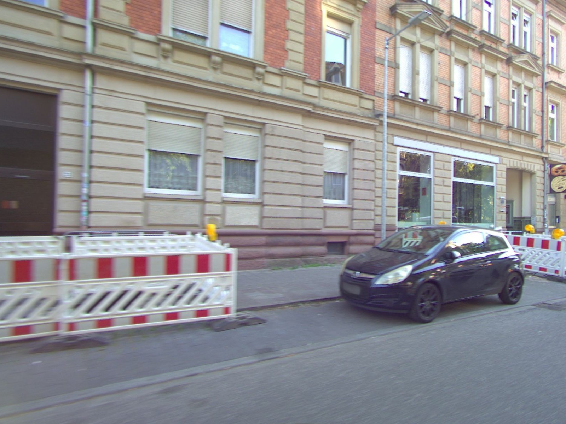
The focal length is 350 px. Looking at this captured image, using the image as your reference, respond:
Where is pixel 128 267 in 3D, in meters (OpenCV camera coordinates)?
(-2.00, 0.69, 4.66)

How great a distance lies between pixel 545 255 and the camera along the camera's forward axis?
11.0m

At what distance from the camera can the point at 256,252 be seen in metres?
9.56

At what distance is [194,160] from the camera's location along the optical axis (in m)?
9.22

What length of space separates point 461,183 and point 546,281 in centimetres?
788

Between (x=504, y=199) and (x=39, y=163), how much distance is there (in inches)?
764

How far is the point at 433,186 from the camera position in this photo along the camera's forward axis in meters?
13.0

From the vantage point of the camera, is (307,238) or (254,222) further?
(307,238)

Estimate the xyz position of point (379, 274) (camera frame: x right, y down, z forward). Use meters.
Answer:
(1.49, 0.93, 5.30)

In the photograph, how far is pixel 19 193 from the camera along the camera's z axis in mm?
7535

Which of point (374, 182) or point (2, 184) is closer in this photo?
point (2, 184)

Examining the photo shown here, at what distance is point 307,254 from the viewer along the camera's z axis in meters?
10.5

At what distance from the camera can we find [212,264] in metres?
5.02

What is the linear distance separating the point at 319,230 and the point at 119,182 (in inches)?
217

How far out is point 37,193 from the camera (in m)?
7.69

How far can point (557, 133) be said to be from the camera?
17501 mm

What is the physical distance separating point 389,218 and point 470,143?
547 cm

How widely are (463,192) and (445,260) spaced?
11.8m

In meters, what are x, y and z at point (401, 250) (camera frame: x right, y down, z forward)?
(2.05, 0.64, 5.89)

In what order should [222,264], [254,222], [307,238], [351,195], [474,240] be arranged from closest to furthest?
[222,264] → [474,240] → [254,222] → [307,238] → [351,195]

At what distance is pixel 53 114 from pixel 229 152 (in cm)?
388

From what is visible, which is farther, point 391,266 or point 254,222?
point 254,222

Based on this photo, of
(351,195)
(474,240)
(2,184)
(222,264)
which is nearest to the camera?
(222,264)
